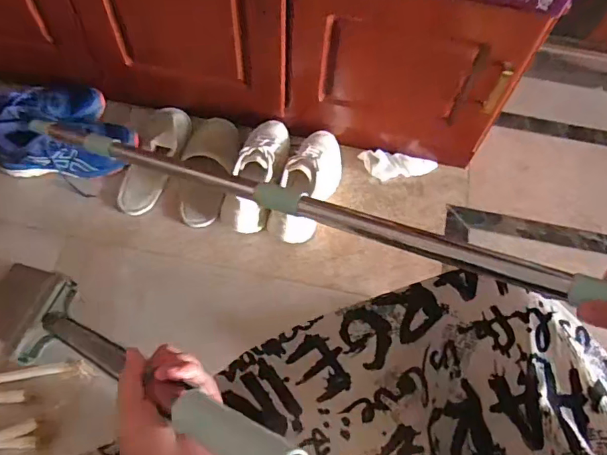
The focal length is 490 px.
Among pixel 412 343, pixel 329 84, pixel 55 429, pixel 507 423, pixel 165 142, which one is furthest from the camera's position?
pixel 165 142

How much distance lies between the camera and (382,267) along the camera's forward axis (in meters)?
1.018

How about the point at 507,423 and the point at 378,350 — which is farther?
the point at 378,350

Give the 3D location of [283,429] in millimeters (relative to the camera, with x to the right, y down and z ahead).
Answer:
(-21, 215, 519)

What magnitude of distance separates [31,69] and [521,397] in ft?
4.048

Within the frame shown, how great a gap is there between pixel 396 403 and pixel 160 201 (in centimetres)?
70.9

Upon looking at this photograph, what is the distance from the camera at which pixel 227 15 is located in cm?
84.1

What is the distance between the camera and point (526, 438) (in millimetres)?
392

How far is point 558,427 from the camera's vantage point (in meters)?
0.381

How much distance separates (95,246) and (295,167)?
43.2cm

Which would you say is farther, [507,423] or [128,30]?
[128,30]

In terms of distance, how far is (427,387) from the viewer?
1.624 feet

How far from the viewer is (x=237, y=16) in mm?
859

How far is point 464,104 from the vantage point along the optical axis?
3.047 feet

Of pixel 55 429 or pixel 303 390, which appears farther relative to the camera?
pixel 55 429

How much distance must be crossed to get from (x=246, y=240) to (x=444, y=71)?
50.8cm

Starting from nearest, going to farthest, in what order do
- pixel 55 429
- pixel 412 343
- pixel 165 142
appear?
1. pixel 412 343
2. pixel 55 429
3. pixel 165 142

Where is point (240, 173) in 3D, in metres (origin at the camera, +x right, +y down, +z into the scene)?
(-0.130, -0.111, 1.000)

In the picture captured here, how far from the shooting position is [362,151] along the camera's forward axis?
45.64 inches

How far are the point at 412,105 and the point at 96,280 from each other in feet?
2.348

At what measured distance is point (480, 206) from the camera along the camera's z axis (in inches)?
43.92

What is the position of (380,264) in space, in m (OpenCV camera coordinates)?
(0.160, 0.078, 1.018)

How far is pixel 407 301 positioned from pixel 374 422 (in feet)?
0.455
